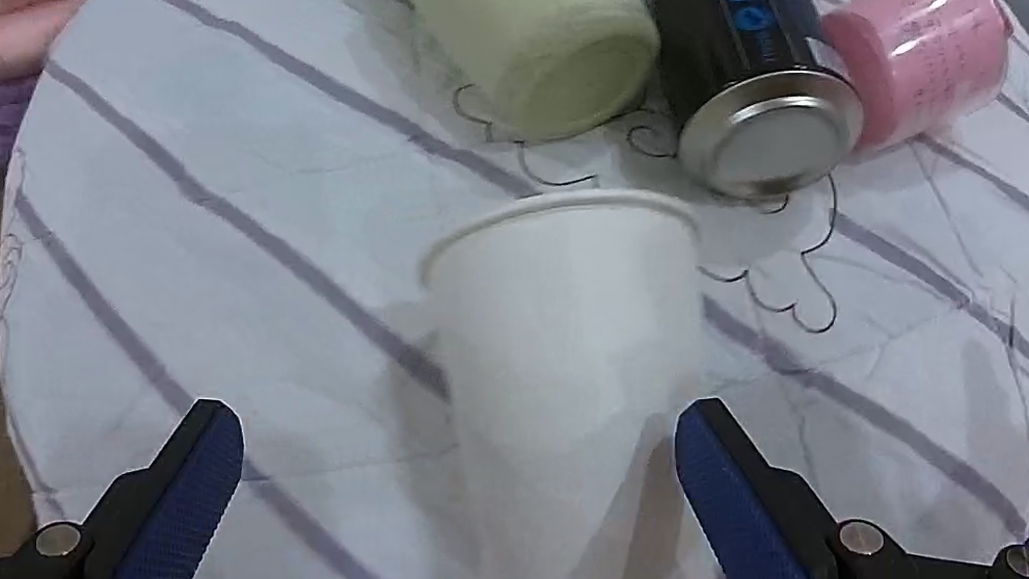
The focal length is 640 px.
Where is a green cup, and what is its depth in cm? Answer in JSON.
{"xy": [520, 25], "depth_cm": 19.1}
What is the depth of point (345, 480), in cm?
17.3
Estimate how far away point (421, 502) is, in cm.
16.8
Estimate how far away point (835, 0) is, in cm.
26.0
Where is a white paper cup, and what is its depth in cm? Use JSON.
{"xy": [567, 373], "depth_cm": 12.7}
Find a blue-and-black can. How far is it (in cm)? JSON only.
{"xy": [738, 51], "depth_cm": 17.2}
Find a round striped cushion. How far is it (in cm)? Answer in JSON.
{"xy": [219, 280], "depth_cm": 21.1}
